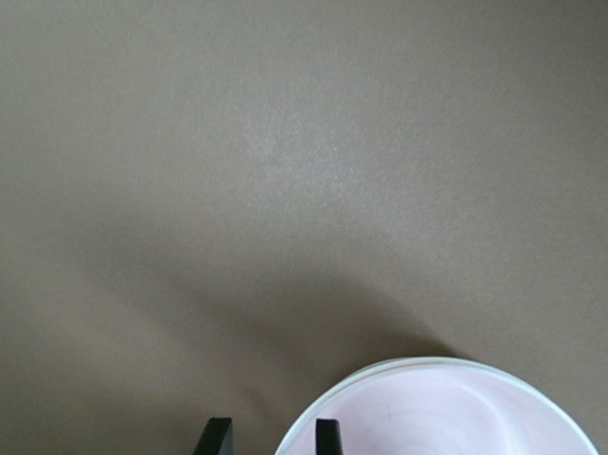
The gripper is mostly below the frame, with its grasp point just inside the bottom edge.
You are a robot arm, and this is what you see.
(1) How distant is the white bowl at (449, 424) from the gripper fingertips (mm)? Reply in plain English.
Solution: The separation between the fingertips and the white bowl measures 80 millimetres.
